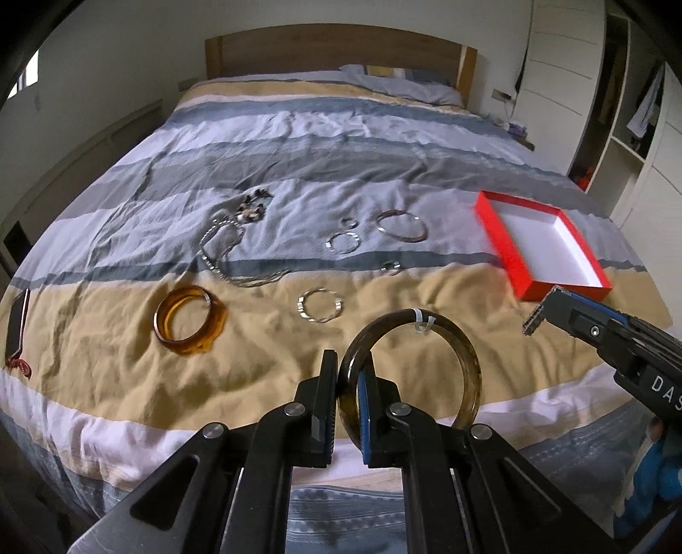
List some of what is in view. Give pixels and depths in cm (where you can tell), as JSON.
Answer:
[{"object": "dark bangle", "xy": [464, 362]}, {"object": "striped bedspread", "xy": [298, 127], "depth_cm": 62.4}, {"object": "amber bangle", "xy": [189, 326]}, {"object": "twisted silver hoop", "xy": [320, 305]}]

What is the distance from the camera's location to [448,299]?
0.867 ft

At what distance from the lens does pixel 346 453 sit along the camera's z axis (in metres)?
0.163

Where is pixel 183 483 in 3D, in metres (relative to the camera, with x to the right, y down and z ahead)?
(-0.044, 0.052, 0.046)

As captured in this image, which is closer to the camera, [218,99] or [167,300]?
[167,300]

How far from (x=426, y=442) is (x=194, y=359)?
0.215 metres

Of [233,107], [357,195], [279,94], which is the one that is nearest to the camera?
[357,195]

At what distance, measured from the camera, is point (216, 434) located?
6.4cm

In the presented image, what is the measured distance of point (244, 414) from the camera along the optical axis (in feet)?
0.588

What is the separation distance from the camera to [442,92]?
1194 millimetres

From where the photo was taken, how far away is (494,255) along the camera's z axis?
32.5cm

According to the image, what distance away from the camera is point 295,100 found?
3.025 feet

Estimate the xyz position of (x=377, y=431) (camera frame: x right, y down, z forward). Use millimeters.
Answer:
(10, 44, 73)

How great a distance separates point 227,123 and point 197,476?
964mm

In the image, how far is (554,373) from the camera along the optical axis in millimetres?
212

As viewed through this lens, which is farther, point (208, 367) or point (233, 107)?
point (233, 107)

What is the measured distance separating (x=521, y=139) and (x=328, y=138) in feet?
5.763

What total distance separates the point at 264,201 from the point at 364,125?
0.503 meters
